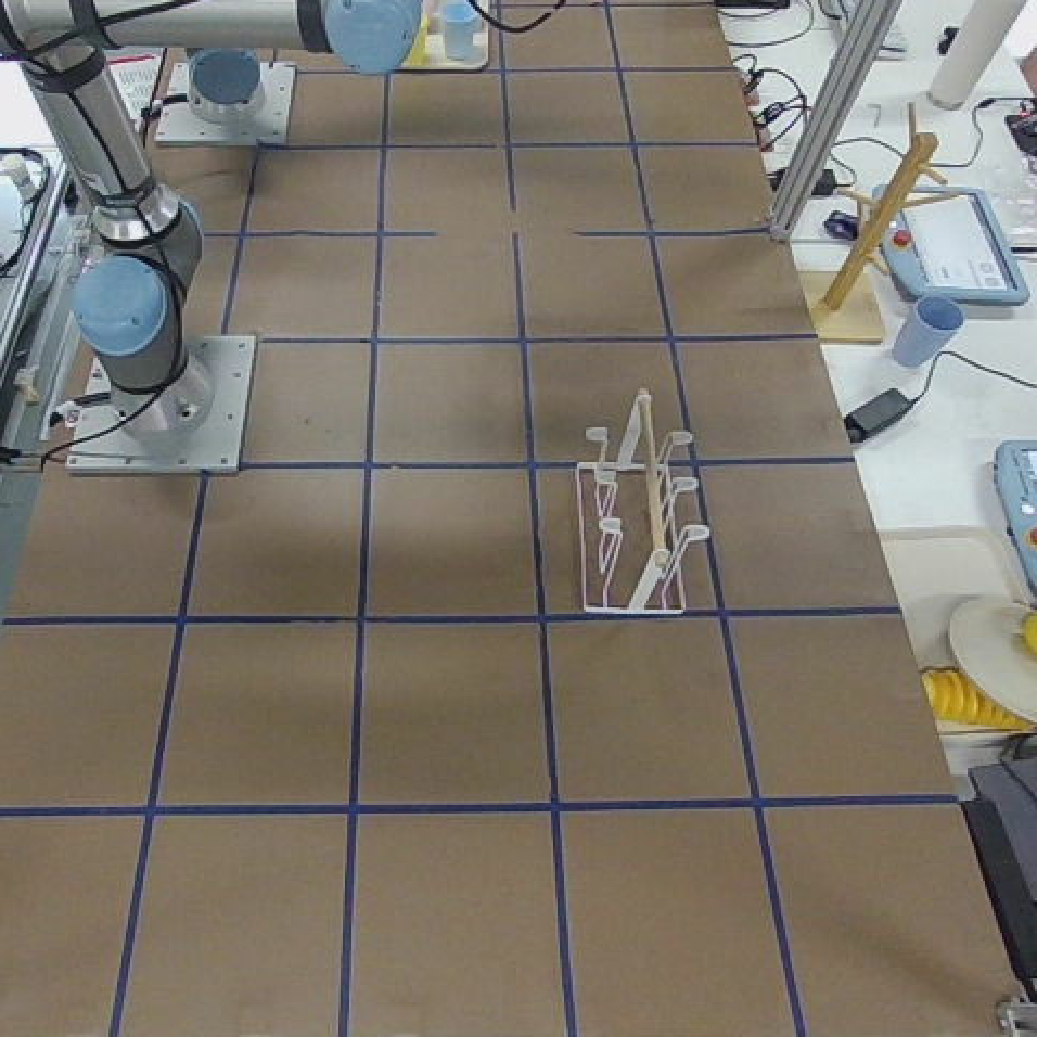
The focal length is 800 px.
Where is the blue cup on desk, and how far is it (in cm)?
(933, 319), 130.8 cm
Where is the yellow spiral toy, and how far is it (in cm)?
(951, 697), 104.2 cm
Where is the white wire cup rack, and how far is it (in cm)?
(634, 539), 111.5 cm
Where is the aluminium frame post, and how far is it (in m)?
(866, 40), 1.100 m
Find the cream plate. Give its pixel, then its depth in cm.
(990, 643), 108.8 cm
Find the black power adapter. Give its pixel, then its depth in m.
(892, 404), 1.304 m
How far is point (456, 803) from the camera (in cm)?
95.0
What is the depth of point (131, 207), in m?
1.033
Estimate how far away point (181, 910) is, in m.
0.894
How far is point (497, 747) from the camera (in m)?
0.982
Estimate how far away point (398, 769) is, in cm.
96.8
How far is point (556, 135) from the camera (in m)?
1.560
